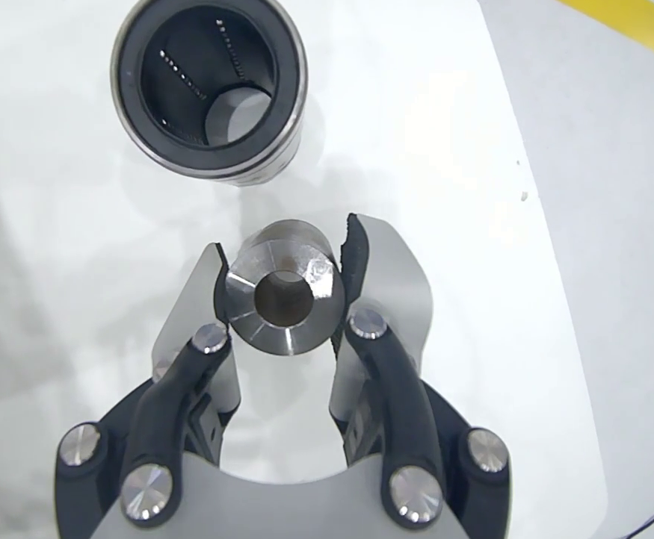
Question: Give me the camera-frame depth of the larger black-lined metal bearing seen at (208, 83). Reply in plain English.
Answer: 12.9 cm, roughly.

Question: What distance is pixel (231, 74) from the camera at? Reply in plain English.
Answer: 13.0 cm.

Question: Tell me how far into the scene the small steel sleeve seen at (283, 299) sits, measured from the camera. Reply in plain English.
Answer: Close to 10.9 cm.

